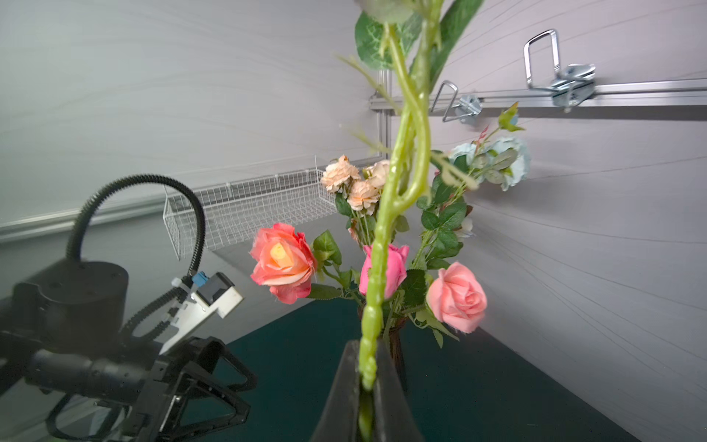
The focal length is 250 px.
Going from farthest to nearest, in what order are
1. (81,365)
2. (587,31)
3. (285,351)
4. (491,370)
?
(285,351)
(491,370)
(587,31)
(81,365)

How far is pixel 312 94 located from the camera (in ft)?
2.315

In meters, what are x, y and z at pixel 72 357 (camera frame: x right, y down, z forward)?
(-0.272, 0.124, 0.235)

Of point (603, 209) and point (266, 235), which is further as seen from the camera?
point (603, 209)

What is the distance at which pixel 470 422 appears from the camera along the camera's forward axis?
512 millimetres

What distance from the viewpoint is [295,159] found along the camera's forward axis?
0.722m

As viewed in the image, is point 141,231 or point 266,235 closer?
point 266,235

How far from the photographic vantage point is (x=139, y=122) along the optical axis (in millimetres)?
508

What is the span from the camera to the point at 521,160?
37.5cm

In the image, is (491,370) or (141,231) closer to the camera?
(141,231)

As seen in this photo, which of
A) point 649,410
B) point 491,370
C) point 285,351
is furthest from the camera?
point 285,351

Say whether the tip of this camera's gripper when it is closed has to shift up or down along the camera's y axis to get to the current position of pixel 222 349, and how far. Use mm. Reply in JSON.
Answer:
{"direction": "down", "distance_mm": 103}

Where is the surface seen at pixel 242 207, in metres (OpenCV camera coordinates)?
(-0.310, -0.025, 0.661)

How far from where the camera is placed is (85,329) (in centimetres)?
23.4

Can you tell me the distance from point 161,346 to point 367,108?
2.543 ft

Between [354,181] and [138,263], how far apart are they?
20.84 inches

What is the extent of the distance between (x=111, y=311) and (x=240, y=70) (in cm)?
53.5

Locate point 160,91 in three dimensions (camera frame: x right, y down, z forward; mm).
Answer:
(-413, -244, 513)

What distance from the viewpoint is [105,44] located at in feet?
1.493

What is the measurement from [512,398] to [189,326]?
656 millimetres

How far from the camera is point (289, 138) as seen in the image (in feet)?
2.283

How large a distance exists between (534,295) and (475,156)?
37.9 centimetres

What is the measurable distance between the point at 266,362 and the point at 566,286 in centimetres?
72.3

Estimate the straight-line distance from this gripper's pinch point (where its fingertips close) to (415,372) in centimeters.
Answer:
62.1

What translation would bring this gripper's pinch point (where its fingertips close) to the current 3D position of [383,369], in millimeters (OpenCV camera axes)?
(7, -6, -18)

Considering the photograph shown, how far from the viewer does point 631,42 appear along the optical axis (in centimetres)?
37.6

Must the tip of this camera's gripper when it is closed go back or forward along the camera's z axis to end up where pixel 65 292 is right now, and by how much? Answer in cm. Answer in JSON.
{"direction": "forward", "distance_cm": 13.1}
